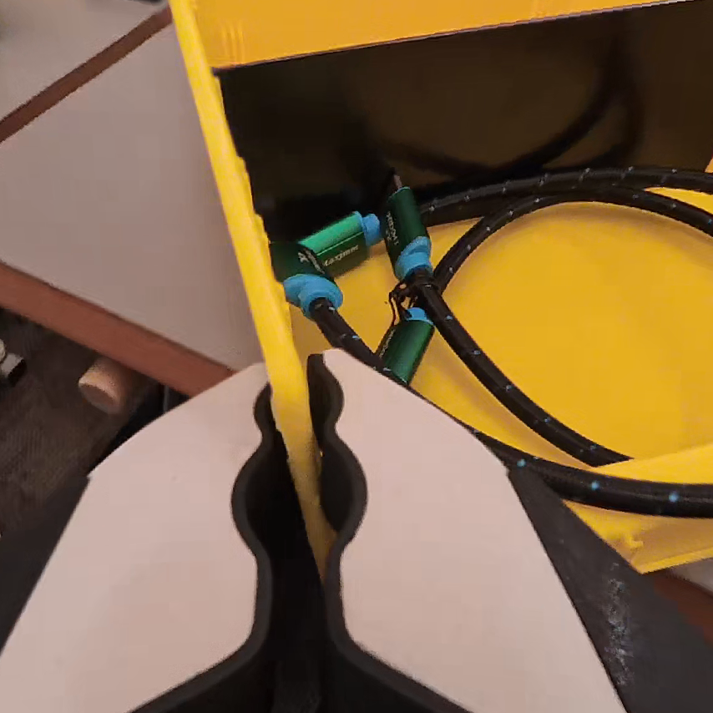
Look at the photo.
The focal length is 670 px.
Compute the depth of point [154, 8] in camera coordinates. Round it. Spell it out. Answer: forty-four centimetres
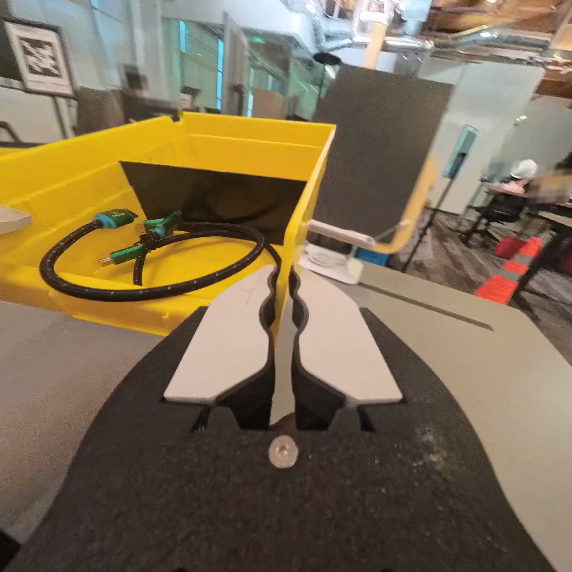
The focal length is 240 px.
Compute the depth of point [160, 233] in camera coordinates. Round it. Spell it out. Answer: twenty-three centimetres
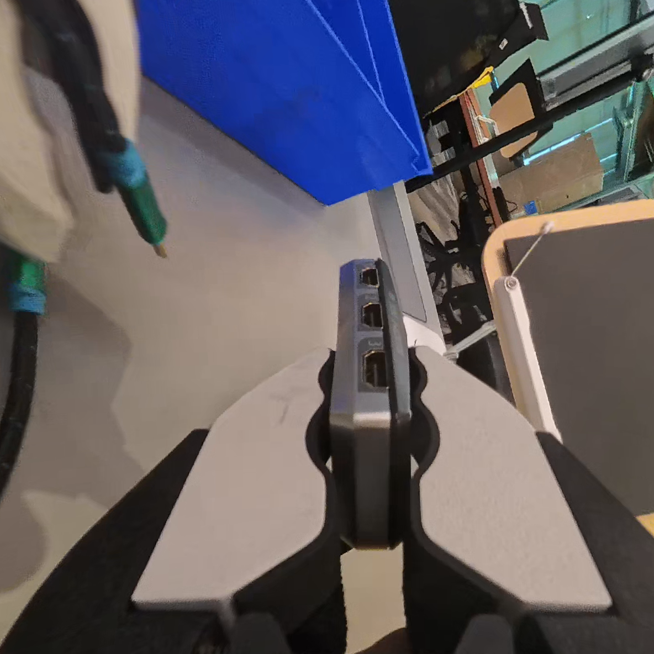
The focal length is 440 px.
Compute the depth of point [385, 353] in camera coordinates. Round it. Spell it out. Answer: eleven centimetres
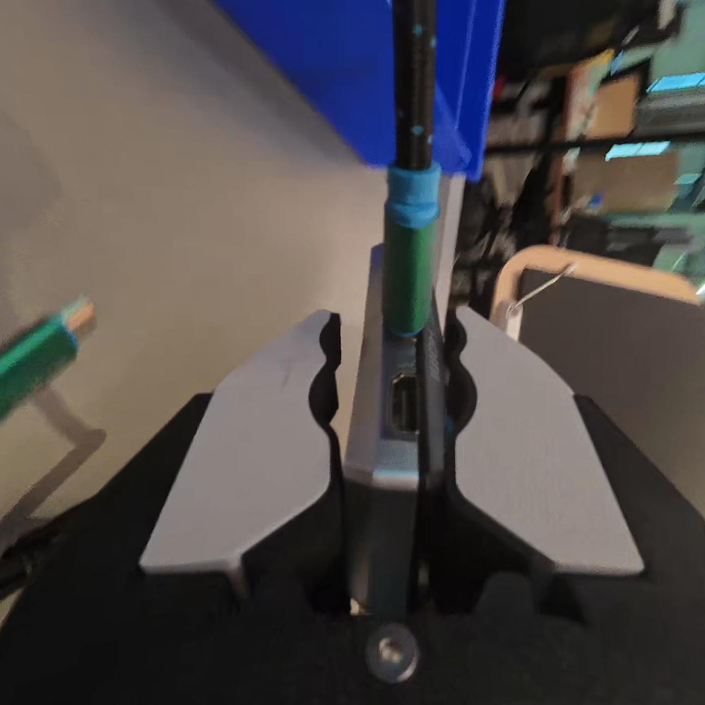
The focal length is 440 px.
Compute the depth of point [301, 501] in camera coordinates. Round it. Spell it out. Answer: seven centimetres
